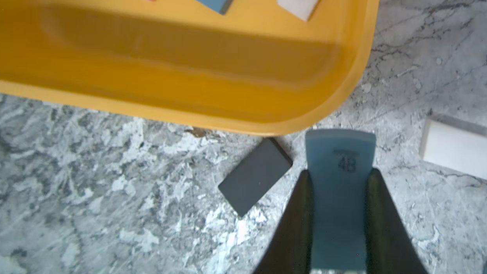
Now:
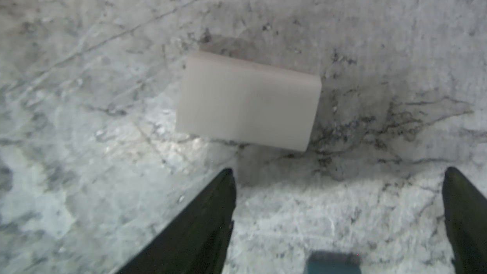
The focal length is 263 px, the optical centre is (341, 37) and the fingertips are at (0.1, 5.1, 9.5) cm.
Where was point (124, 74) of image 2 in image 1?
[392, 129]
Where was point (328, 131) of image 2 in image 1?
out of view
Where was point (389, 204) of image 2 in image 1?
out of view
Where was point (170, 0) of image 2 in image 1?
[415, 93]
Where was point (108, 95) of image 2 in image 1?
[384, 139]
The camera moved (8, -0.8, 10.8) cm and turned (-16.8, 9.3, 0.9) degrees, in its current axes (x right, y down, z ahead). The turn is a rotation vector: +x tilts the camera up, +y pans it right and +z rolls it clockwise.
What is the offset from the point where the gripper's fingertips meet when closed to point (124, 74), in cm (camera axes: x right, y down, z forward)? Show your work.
In image 1: (392, 129)
Lens distortion: small
Without the rotation = (392, 129) rotated by (16.8, -9.3, -0.9) degrees = (348, 47)
Parallax in x = 348 - 124 = 224 px
Pixels from centre = 348 - 341 = 7 px
Depth = (focal length · move right - pixels from centre · move ahead) / parallax = (263 · 8 - 7 · 10.8) / 224 = (2104 - 75.6) / 224 = 2028.4 / 224 = 9.1 cm
Right of the camera = (x - centre x) · depth / focal length = (124 - 341) · 9.1 / 263 = -7.5 cm
Down from the camera = (y - centre y) · depth / focal length = (74 - 37) · 9.1 / 263 = 1.3 cm
From the fingertips = (right, down, depth) - fingertips = (-7.5, 1.3, 9.1) - (0.1, 5.1, 9.5) = (-7.6, -3.8, -0.4) cm
If I closed now, would that point be between the fingertips? no
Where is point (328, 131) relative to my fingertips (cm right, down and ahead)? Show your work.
In image 1: out of view, so can't triangulate
Depth by eye ≈ 10.6 cm
Right of the camera ≈ -0.5 cm
Down from the camera ≈ 3.5 cm
From the fingertips = (right, down, depth) - fingertips = (-0.5, 3.5, 10.6) - (0.1, 5.1, 9.5) = (-0.6, -1.6, 1.1) cm
If I closed now, would that point be between the fingertips? no
